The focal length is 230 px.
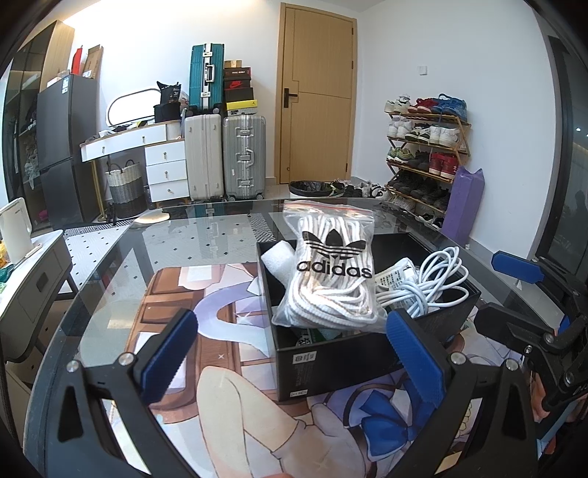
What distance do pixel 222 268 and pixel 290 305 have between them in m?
0.193

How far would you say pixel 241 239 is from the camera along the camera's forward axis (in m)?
0.378

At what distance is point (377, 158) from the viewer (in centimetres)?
212.7

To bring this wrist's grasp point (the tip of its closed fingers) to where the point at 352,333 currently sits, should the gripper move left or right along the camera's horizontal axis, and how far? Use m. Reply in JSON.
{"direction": "right", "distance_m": 0.034}

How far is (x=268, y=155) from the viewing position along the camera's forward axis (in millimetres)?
2215

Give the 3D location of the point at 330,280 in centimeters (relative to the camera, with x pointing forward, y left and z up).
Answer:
(12.5, -2.2, -2.0)

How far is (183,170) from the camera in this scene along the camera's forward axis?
1.589m

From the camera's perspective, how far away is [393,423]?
0.386 feet

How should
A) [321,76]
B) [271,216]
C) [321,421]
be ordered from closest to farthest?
1. [321,421]
2. [271,216]
3. [321,76]

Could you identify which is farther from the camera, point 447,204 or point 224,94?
point 224,94

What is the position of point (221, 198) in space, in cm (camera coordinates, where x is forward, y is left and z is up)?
(180.0, 60.0, 38.8)

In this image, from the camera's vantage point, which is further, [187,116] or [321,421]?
[187,116]

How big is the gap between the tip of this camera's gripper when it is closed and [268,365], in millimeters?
79

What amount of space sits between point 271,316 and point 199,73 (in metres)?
1.903

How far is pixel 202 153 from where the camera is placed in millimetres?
1565

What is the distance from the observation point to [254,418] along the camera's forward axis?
125mm

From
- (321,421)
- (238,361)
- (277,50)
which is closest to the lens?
(321,421)

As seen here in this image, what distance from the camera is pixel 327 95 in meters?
2.056

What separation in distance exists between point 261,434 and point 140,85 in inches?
97.50

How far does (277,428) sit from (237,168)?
180.6 cm

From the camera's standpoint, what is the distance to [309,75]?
188.8cm

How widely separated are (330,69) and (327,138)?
2.750 feet

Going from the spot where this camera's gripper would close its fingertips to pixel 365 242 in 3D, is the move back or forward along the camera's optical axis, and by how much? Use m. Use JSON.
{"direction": "forward", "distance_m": 0.021}

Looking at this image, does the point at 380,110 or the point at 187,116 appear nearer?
the point at 187,116

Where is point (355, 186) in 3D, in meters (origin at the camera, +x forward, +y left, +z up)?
(2.180, -0.642, 0.582)

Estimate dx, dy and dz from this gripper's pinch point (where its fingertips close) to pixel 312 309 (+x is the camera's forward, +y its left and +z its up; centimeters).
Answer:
(-1.6, -1.1, 0.1)

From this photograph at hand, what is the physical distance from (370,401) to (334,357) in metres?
0.073
